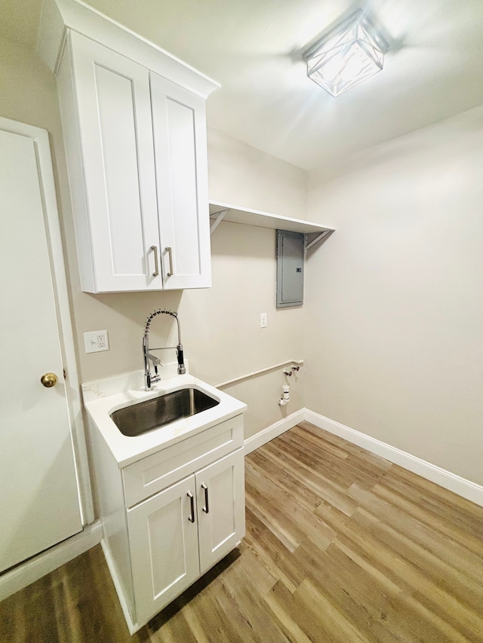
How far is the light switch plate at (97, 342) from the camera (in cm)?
138.6
